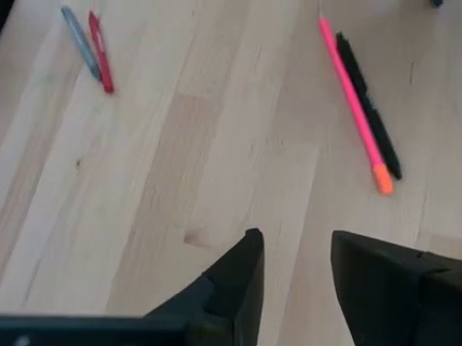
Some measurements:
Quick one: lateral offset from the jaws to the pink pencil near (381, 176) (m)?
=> 0.086 metres to the right to line up with the pink pencil near (381, 176).
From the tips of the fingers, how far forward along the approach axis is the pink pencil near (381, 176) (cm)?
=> Roughly 18.8 centimetres.
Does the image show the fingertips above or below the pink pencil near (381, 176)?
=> In the image, the fingertips are below the pink pencil near (381, 176).
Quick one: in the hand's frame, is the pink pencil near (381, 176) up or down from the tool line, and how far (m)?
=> The gripper's vertical error to the pink pencil near (381, 176), expressed in its own frame, is 0.036 metres down.
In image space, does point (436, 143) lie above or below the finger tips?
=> Point (436, 143) appears above the finger tips in the 2D image.
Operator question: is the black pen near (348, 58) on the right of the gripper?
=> yes
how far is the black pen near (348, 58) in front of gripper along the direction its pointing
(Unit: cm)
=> Around 24.9 centimetres forward.
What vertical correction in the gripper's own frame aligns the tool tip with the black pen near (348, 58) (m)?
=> The up/down offset of the black pen near (348, 58) from the tool axis, in the end effector's frame, is 0.057 metres up.
